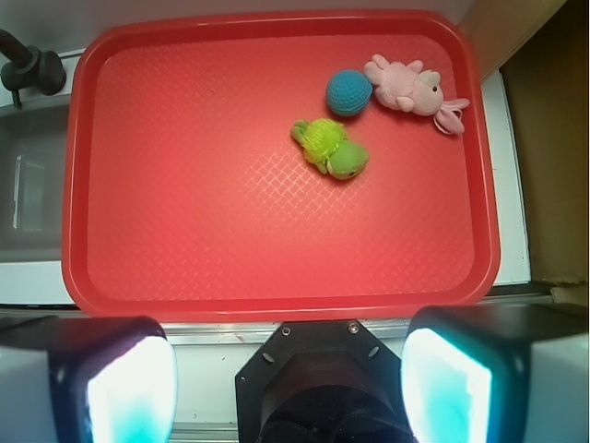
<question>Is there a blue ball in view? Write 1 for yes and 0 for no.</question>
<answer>1</answer>
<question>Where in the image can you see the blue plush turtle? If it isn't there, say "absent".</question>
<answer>absent</answer>
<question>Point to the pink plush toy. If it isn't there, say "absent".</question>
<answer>x=409, y=89</answer>
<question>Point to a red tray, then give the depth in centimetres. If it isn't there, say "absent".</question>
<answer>x=277, y=287, 28.6 centimeters</answer>
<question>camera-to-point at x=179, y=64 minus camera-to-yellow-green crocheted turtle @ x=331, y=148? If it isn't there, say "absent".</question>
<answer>4.4 centimeters.</answer>
